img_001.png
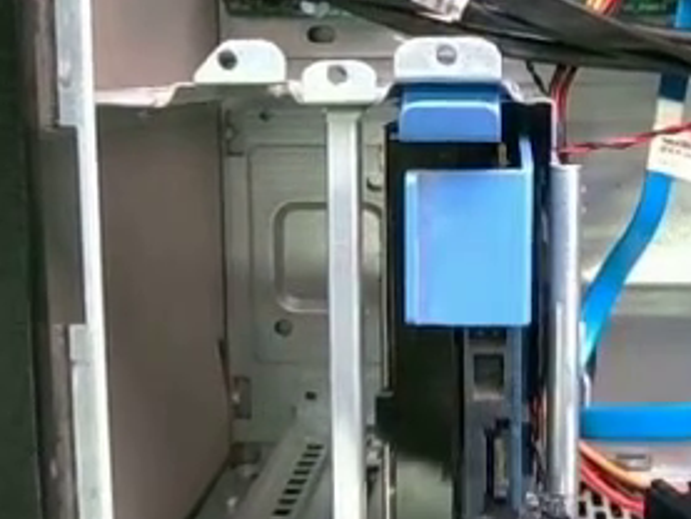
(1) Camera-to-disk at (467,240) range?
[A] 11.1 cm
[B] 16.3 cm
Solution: [B]
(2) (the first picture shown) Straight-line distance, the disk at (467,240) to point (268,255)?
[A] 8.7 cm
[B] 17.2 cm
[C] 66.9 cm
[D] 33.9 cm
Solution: [B]
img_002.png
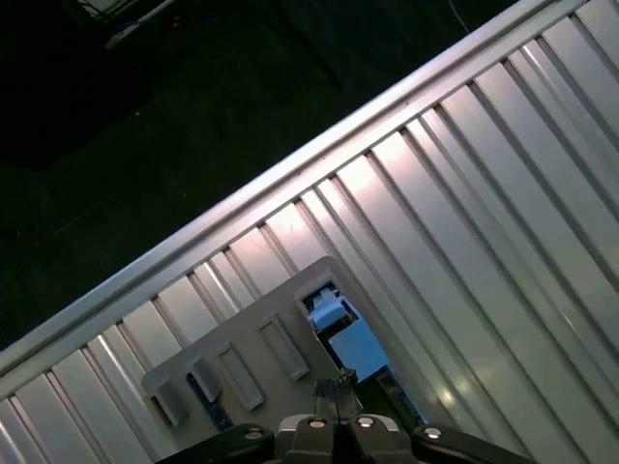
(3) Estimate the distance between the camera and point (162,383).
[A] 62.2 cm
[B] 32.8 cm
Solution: [B]
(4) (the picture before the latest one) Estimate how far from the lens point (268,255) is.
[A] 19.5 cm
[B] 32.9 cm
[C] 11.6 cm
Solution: [B]
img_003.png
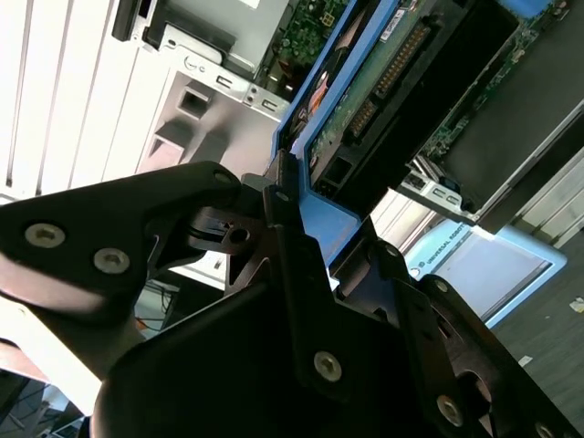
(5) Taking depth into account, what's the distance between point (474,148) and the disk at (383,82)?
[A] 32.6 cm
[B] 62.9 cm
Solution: [A]
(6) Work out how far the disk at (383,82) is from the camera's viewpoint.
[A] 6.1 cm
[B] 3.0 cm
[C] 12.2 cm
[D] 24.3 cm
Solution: [C]
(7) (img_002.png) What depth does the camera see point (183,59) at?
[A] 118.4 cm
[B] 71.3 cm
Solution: [A]
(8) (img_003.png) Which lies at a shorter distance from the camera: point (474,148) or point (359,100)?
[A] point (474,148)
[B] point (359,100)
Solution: [B]
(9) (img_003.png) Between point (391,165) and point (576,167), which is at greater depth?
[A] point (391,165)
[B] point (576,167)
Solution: [B]
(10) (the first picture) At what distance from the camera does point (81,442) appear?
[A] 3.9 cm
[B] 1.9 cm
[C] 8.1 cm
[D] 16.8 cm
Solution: [D]
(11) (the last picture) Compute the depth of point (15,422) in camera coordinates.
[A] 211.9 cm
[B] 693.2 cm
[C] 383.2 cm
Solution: [A]
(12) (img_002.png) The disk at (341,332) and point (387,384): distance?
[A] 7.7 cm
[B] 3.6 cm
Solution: [B]
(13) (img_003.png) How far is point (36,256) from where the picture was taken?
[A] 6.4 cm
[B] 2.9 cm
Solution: [A]
